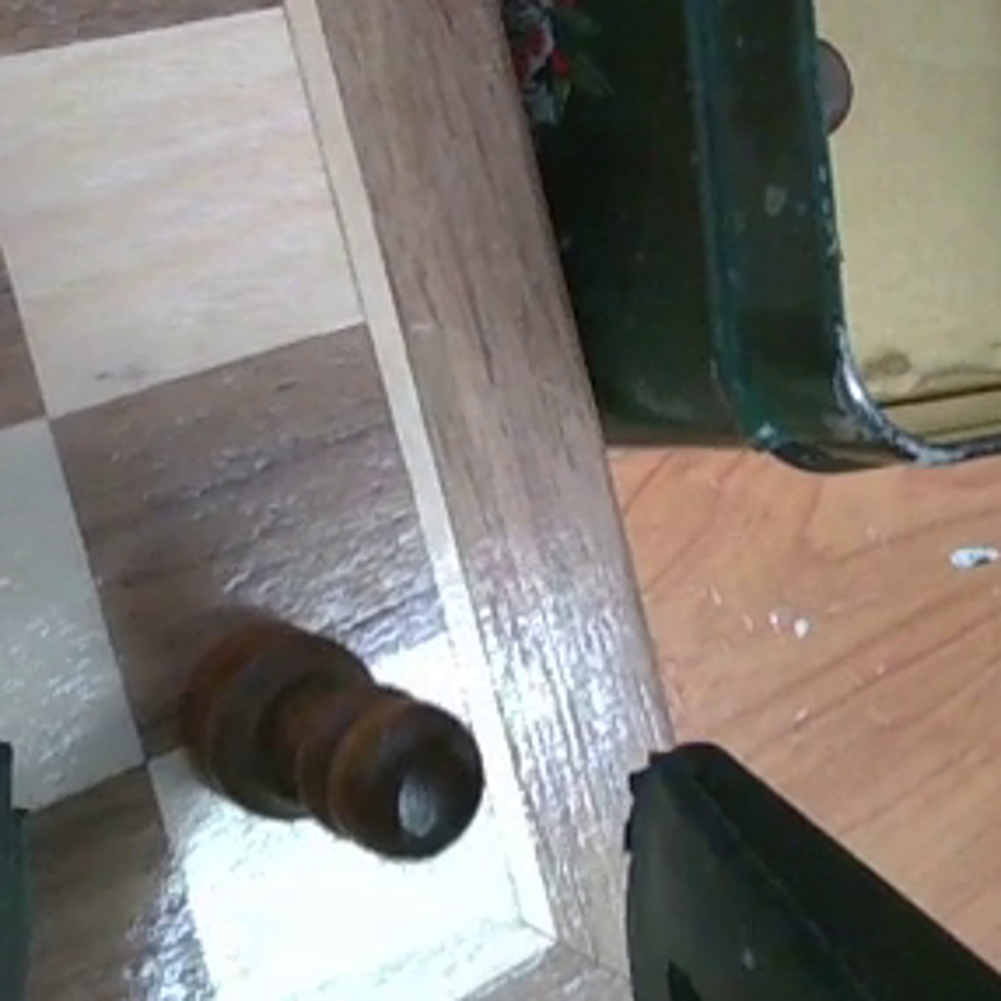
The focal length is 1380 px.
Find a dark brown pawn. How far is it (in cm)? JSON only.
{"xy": [295, 729], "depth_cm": 10.4}
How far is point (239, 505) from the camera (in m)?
0.118
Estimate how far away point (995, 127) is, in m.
0.199
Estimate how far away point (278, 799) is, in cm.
10.7
